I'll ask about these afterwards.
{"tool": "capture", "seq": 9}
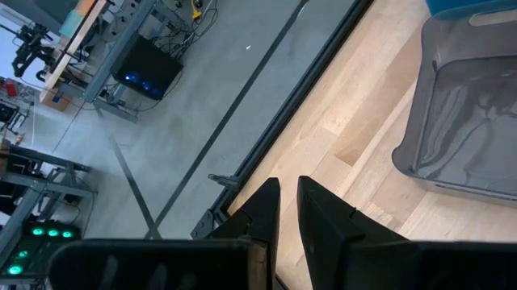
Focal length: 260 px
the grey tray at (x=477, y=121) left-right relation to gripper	Right
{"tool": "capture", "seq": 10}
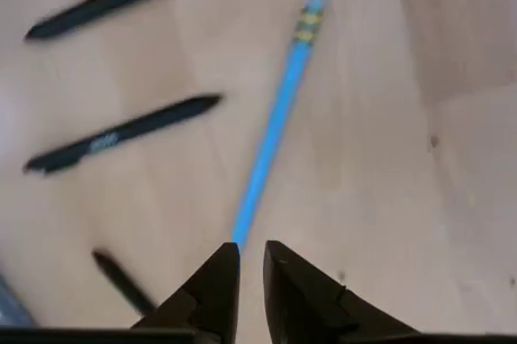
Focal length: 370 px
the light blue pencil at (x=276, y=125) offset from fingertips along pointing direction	8 cm
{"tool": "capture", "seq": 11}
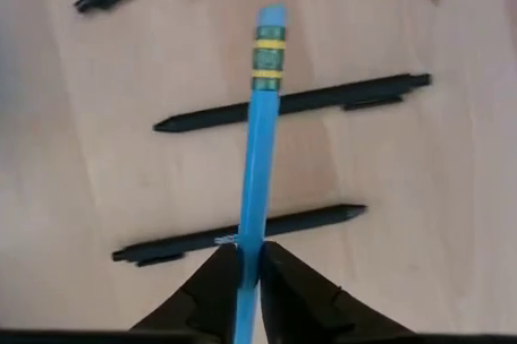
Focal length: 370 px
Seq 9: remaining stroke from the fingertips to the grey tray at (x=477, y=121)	20 cm
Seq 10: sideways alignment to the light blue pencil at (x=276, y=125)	Right: 2 cm
